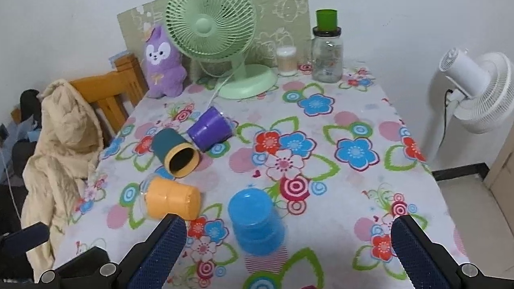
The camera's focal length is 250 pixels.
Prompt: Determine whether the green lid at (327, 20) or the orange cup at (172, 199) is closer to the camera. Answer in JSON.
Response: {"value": "orange cup"}

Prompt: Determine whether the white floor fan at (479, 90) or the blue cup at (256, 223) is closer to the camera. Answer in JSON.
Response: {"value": "blue cup"}

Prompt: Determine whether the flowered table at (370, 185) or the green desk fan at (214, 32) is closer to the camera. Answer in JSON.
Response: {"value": "flowered table"}

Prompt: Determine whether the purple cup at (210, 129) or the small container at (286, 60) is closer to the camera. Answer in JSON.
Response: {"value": "purple cup"}

